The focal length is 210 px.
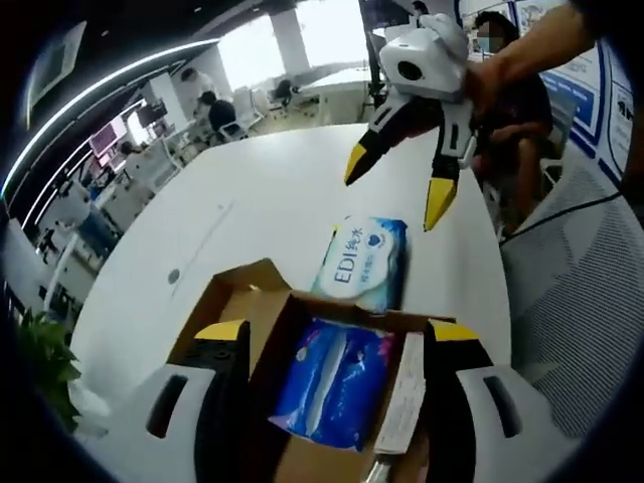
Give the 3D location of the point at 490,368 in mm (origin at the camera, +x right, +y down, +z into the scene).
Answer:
(60, 51, 51)

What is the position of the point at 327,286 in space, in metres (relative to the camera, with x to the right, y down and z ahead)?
(-0.004, 0.057, 0.228)

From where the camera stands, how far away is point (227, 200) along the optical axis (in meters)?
0.51

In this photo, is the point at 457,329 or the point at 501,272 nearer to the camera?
the point at 457,329

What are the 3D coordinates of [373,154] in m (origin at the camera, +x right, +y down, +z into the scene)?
(0.046, -0.085, 0.216)

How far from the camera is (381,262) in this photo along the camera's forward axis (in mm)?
227

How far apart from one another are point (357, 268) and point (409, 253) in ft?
0.37

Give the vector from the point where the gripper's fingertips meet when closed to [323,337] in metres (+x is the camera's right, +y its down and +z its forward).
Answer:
(-0.005, 0.051, 0.066)

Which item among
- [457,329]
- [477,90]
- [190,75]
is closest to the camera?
[457,329]

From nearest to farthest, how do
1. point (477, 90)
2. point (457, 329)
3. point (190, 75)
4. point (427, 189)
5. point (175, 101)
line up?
1. point (457, 329)
2. point (477, 90)
3. point (427, 189)
4. point (190, 75)
5. point (175, 101)

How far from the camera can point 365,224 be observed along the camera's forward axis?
0.871ft

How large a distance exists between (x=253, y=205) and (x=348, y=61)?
4.57 m

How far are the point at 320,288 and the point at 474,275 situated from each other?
0.22m

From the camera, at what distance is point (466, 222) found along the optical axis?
315mm

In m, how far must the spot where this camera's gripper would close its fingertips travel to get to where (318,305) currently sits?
0.07

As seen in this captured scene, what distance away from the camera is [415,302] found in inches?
9.84

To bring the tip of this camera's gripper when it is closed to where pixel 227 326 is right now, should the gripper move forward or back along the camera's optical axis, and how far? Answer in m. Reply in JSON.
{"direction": "back", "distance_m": 0.033}

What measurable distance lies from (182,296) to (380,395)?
372 millimetres

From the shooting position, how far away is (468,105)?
0.454ft

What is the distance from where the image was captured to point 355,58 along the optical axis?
3.28 metres

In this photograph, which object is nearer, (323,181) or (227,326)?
(227,326)

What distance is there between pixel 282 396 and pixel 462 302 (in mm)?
241

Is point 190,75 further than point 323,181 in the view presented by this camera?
Yes

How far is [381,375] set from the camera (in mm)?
167

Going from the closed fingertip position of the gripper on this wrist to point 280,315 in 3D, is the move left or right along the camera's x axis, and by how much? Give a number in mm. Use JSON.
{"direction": "left", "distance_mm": 45}

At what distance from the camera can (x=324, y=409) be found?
0.14 meters

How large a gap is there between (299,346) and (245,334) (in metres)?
0.12
